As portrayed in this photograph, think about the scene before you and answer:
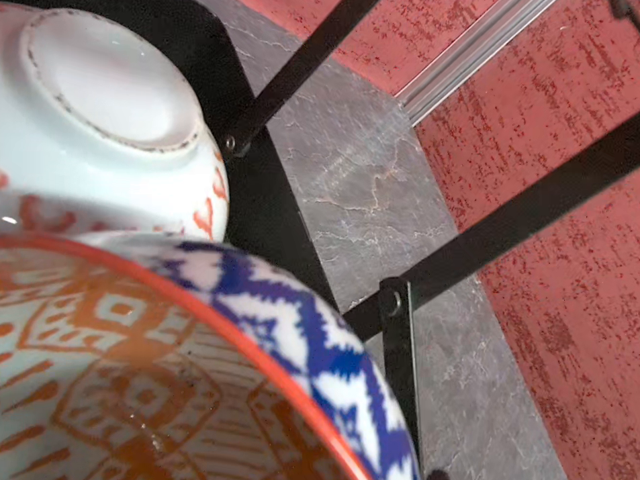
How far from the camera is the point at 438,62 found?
0.568 meters

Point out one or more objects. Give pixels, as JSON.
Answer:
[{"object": "navy-zigzag bowl", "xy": [183, 444]}]

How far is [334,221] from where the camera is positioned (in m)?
0.334

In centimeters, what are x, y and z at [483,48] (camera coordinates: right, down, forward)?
(20.5, -22.3, 53.7)

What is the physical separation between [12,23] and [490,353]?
38.3 centimetres

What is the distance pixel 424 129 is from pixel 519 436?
39.3 cm

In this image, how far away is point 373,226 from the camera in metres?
0.369

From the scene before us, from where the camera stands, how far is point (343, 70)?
1.576 ft

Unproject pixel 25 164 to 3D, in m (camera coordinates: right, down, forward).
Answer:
(-0.070, -0.017, 0.126)

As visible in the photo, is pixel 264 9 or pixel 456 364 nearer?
pixel 456 364

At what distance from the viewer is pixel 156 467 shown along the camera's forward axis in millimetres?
136

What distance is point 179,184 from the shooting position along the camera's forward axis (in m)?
0.151

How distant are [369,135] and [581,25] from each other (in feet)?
0.929

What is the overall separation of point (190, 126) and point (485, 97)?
19.11 inches

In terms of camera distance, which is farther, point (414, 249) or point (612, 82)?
point (612, 82)

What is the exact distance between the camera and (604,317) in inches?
16.84

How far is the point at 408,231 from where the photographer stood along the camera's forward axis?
40.8 cm

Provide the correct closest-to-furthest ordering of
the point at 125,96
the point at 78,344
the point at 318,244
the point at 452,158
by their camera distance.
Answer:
the point at 78,344, the point at 125,96, the point at 318,244, the point at 452,158
